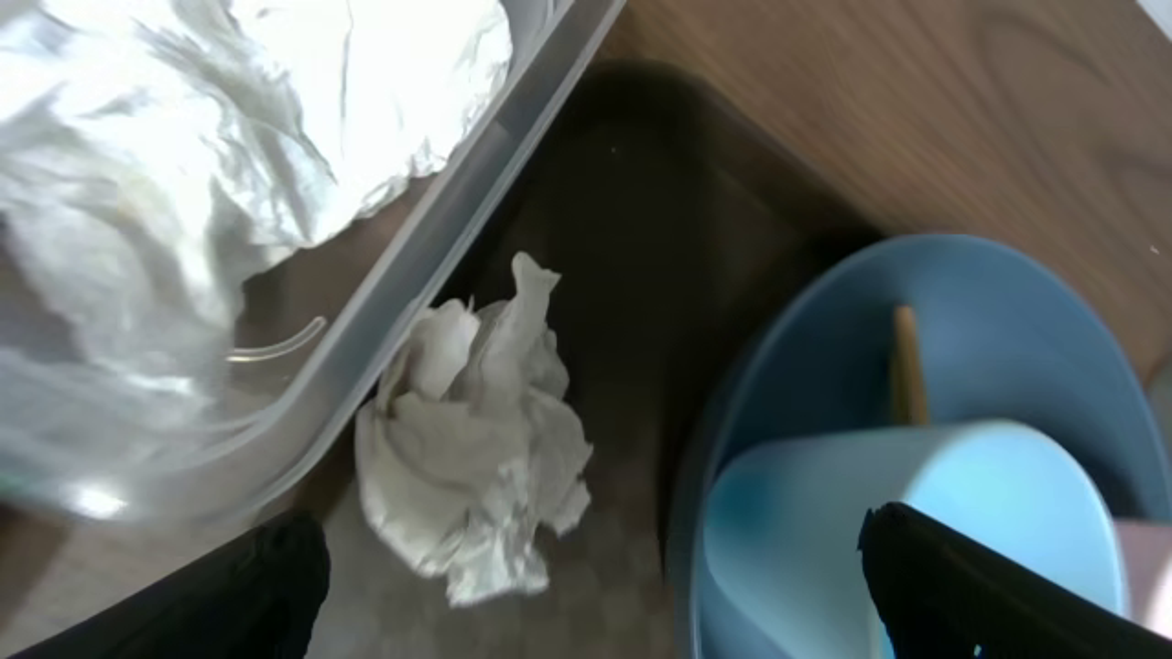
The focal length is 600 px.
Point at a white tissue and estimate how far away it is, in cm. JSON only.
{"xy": [469, 440], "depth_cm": 14.1}
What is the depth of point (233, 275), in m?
0.140
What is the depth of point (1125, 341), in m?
0.294
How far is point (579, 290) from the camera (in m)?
0.191
